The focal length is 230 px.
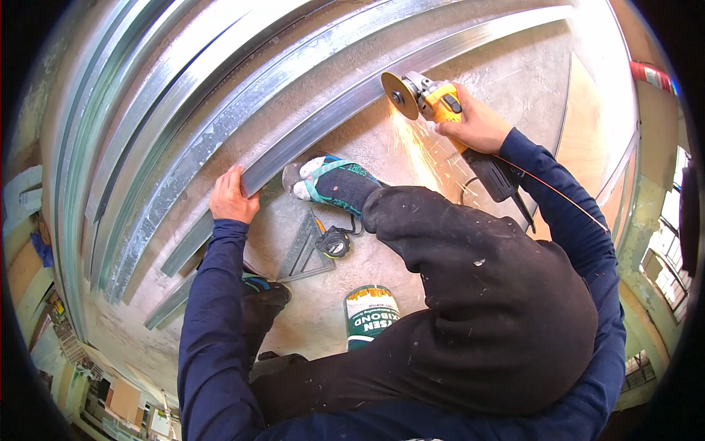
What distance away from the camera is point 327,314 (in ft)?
2.321

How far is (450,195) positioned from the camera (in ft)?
1.796

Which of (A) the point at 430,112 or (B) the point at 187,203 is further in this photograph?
(B) the point at 187,203

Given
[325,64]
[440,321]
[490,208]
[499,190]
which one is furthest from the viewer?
[490,208]

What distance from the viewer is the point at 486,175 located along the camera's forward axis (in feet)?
0.993

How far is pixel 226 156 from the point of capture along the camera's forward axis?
0.438m

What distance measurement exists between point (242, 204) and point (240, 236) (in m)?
0.063

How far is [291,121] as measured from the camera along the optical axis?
0.425 metres

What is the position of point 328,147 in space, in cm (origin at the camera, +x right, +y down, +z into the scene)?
(-4.9, -15.2, 46.4)

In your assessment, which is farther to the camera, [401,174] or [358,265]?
[358,265]

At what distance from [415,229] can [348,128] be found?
0.275 m

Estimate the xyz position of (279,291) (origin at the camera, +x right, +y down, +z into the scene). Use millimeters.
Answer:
(-189, 192, 561)

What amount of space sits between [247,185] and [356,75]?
0.316 metres

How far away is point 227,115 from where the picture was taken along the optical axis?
1.148 feet

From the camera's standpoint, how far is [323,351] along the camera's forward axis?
2.703ft

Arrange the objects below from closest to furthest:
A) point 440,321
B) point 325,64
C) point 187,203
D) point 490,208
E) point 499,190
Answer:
point 440,321 < point 499,190 < point 325,64 < point 187,203 < point 490,208

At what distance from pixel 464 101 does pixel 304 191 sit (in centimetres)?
33.2

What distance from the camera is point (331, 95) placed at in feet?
1.338

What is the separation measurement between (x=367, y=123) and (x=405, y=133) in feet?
0.273

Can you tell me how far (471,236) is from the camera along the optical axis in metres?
0.199

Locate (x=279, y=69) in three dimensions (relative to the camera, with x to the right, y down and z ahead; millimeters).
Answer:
(-128, -269, 329)

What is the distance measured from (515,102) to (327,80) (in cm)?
50.9
